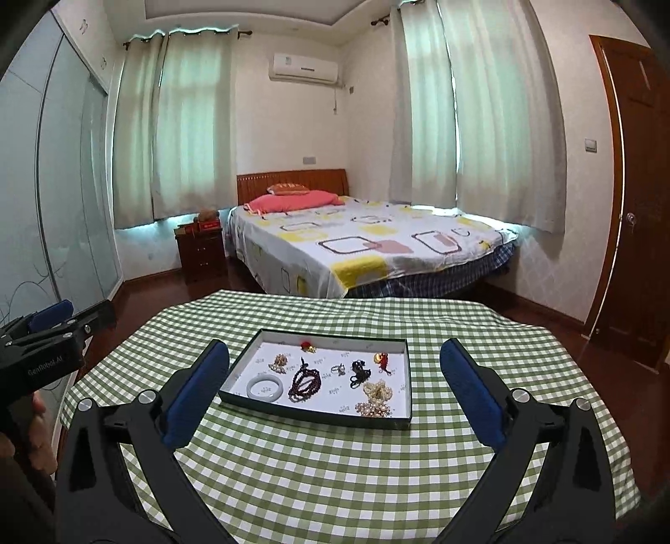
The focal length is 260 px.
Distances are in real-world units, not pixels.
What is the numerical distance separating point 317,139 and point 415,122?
1.38m

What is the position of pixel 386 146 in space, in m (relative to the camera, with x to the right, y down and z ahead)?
(0.545, -1.301, 2.457)

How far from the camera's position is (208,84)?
6.394 ft

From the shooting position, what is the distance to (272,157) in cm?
267.5

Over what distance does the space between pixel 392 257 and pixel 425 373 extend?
0.56 metres

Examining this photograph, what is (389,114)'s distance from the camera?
2293 mm

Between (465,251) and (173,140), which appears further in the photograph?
(173,140)

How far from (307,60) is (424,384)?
3.37m

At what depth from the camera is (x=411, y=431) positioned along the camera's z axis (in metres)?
0.34

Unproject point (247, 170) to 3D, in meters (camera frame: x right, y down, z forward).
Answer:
(-0.956, -1.089, 2.566)

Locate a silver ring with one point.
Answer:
[337,369]

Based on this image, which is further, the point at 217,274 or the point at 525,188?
the point at 217,274

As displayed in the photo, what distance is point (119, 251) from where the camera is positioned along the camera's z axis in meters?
2.02

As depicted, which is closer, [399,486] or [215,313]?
[399,486]

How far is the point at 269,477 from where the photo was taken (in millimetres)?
265

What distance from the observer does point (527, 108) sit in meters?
1.08

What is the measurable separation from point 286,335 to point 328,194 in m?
2.22

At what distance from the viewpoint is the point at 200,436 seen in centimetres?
31.8
